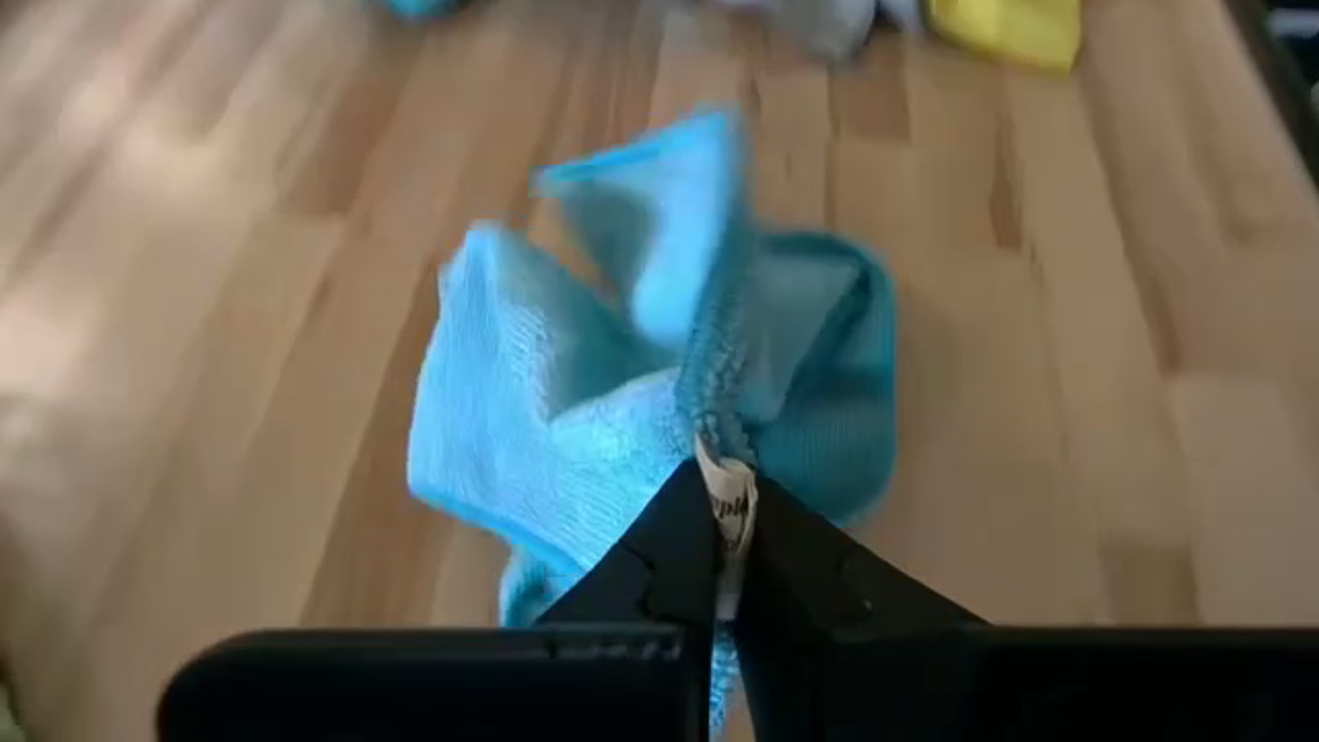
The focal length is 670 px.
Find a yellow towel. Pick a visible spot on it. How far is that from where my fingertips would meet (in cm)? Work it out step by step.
Where the fingertips would meet: at (726, 493), depth ≈ 11.0 cm
Yellow towel: at (1019, 29), depth ≈ 35.1 cm
Forward = object depth − fingertip depth = 35.1 − 11.0 = 24.1 cm
Right of the fingertips ≈ 17.8 cm
Down from the fingertips ≈ -20.4 cm
Total distance = √(forward² + right² + down²) = √(24.1² + 17.8² + (-20.4)²) = 36.2 cm
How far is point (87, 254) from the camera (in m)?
0.301
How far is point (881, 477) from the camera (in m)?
0.230
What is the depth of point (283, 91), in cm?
35.5
